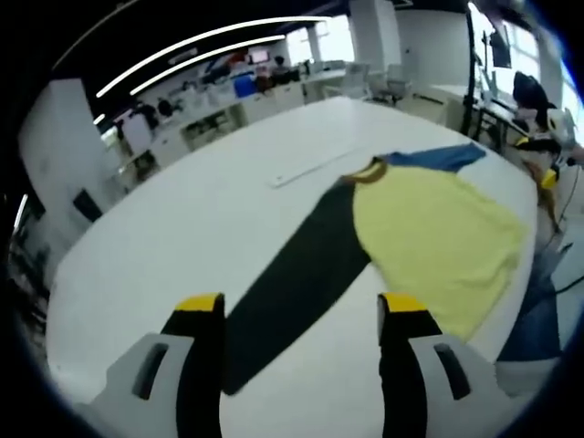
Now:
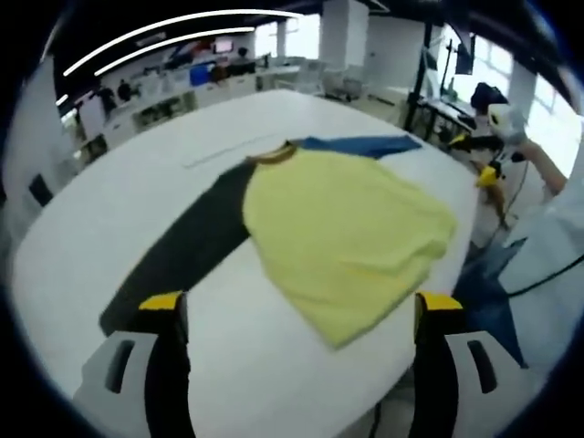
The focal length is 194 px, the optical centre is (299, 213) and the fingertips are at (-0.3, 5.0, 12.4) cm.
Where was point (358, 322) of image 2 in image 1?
[463, 332]
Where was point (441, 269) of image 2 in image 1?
[516, 279]
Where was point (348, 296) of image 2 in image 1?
[456, 309]
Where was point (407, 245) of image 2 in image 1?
[494, 258]
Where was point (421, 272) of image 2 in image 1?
[503, 283]
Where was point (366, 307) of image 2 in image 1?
[468, 318]
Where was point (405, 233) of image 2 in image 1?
[492, 247]
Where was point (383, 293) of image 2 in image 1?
[480, 304]
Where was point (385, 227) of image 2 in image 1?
[477, 243]
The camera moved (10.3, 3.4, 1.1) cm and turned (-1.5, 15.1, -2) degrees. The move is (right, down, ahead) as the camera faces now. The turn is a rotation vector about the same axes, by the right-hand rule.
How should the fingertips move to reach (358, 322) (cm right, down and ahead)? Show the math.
In image 1: (463, 332)
Lens distortion: too large to triangulate
Estimated depth: about 19.5 cm
Right of the camera: about 7.0 cm
Down from the camera: about 12.9 cm
Offset = (right, down, depth) - fingertips = (7.0, 12.9, 19.5) - (-0.3, 5.0, 12.4) = (7.3, 7.9, 7.1) cm
Between the fingers? no
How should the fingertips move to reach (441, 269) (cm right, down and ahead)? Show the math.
In image 1: (516, 279)
Lens distortion: too large to triangulate
Estimated depth: about 24.0 cm
Right of the camera: about 22.8 cm
Down from the camera: about 9.0 cm
Offset = (right, down, depth) - fingertips = (22.8, 9.0, 24.0) - (-0.3, 5.0, 12.4) = (23.1, 4.0, 11.6) cm
Between the fingers? no
